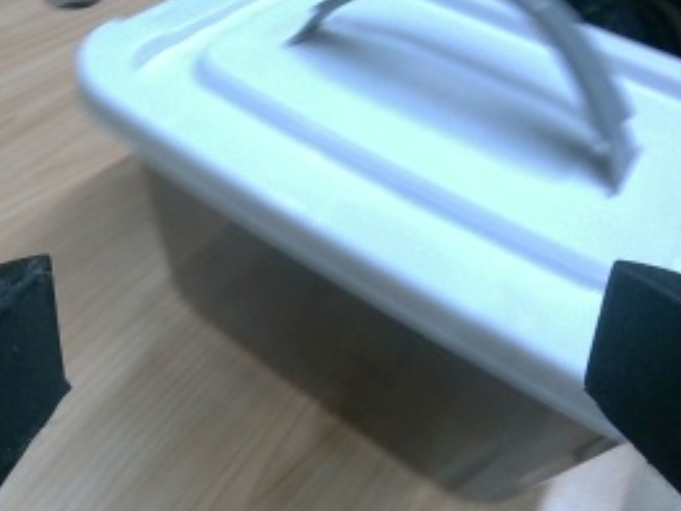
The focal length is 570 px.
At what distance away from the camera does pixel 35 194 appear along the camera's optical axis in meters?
0.320

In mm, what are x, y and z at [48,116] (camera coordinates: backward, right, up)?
(-367, -201, 96)

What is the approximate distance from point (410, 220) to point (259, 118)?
2.59 inches

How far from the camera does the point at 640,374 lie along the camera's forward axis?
0.272 ft

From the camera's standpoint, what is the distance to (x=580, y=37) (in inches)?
7.82

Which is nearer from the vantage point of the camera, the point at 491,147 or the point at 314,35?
the point at 491,147

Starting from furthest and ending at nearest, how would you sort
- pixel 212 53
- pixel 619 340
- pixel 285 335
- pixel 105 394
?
pixel 285 335, pixel 105 394, pixel 212 53, pixel 619 340

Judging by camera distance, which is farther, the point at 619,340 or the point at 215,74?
the point at 215,74

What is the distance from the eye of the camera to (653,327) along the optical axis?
80mm

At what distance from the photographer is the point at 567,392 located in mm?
161

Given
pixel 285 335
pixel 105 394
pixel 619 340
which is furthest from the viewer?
pixel 285 335

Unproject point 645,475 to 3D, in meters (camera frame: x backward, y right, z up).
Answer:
(-0.271, 0.136, -0.099)

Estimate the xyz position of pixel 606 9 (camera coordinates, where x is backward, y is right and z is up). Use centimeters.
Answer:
(-30.2, 13.2, 12.4)

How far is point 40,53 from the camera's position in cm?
41.3

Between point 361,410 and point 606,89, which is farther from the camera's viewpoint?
point 361,410

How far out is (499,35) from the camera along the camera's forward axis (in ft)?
0.822

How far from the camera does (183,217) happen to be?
32.6cm

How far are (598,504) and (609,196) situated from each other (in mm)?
142

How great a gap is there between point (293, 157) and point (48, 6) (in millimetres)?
397

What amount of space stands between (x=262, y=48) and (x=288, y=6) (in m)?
0.034

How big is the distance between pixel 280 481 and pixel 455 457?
79 millimetres

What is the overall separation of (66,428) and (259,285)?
11.8 cm

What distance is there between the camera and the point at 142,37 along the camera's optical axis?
21.6 centimetres
